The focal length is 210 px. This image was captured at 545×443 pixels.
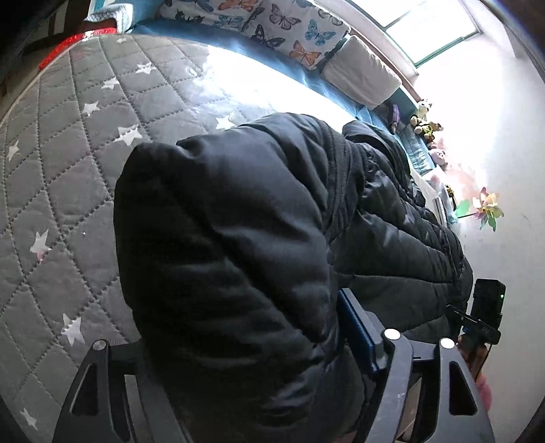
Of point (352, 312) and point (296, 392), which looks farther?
point (352, 312)

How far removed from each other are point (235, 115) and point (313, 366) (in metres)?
0.25

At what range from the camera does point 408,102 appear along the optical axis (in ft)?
4.87

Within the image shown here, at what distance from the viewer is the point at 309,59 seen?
3.777ft

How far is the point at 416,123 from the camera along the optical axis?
157.4cm

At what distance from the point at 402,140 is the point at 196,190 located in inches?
93.73

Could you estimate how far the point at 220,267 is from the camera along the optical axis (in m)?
0.07

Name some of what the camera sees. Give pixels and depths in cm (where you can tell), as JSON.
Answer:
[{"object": "starred mattress", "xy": [67, 177]}, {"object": "black jacket", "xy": [232, 258], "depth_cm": 7.3}]

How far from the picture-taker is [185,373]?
58mm

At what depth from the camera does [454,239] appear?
10.91 inches

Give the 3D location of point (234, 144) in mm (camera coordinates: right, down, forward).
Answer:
(-17, -38, 80)

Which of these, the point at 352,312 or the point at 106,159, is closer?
the point at 352,312

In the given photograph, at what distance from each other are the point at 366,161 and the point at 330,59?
5.620 ft

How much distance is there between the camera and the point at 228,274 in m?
0.07

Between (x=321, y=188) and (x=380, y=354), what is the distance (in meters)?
0.09

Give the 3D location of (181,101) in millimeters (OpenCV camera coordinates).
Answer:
(-103, -149, 181)

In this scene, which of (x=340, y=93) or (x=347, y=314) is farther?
(x=340, y=93)

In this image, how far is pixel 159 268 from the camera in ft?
0.21
